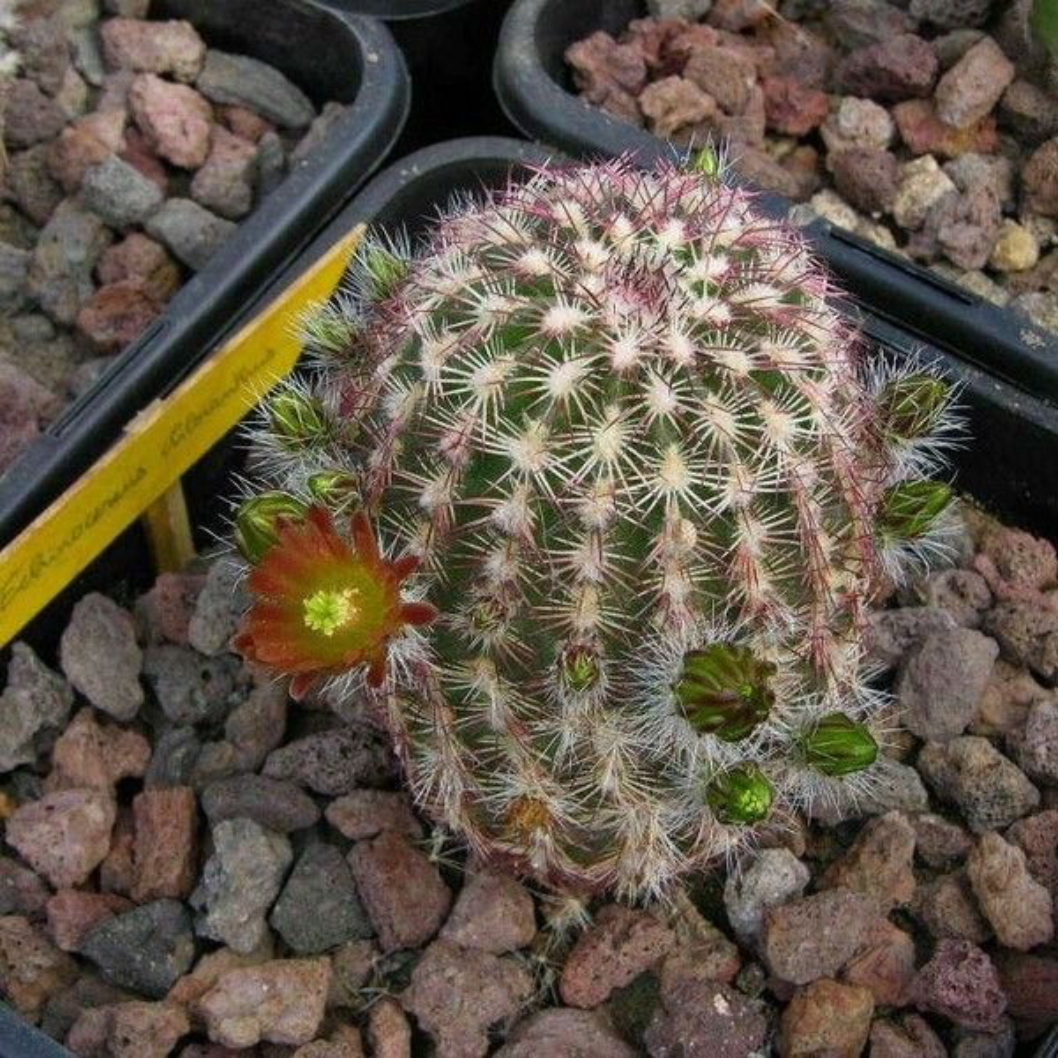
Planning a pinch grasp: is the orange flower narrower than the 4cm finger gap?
yes
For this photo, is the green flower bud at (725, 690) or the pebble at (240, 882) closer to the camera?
the green flower bud
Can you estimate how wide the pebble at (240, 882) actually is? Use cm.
around 0.9cm
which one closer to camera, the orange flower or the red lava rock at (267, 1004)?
the orange flower
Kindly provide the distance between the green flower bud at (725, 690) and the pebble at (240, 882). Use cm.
around 8.4cm
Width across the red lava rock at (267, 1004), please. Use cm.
around 0.9cm
